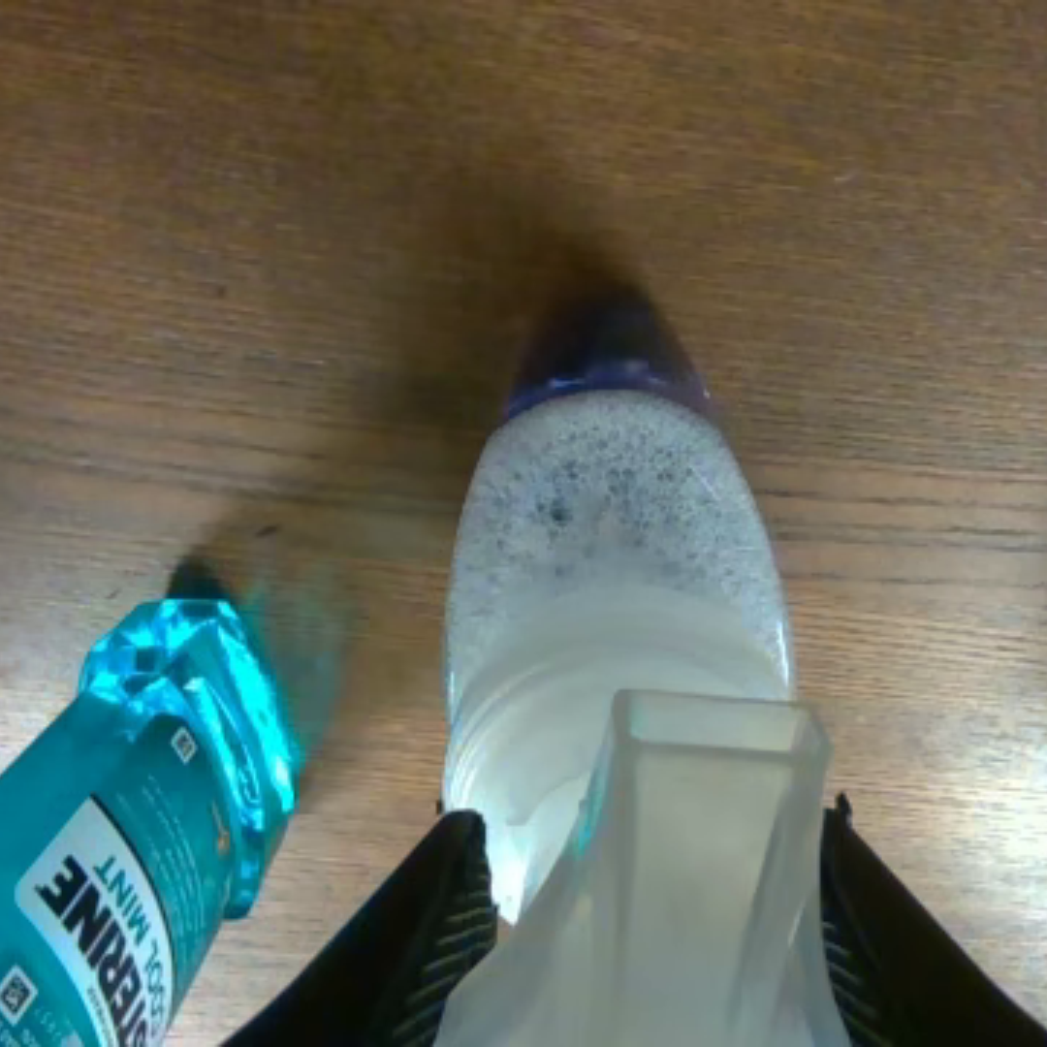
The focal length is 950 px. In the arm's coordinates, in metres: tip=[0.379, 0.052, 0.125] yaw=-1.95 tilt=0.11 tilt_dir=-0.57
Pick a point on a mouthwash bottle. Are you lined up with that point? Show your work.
Mouthwash bottle: pixel (30, 943)
Where the gripper would land: (637, 474)
Gap right in the image ≈ -0.093 m
Gap up in the image ≈ -0.045 m
Image right, in the arm's axes = (cos(yaw), sin(yaw)) = (cos(-1.95), sin(-1.95)) = (-0.370, -0.929)
Image up, in the arm's axes = (-sin(yaw), cos(yaw)) = (0.929, -0.370)
Move = gap right · image right + gap up · image up = -0.093 · (-0.370, -0.929) + (-0.045) · (0.929, -0.370) = (-0.007, 0.103) m
New position = tip + move = (0.379, 0.052) + (-0.007, 0.103) = (0.372, 0.155) m
Distance to move = √((-0.007)² + 0.103²) = 0.103 m
Lined up (within 0.02 m)? 0.103 ≥ 0.02, so no
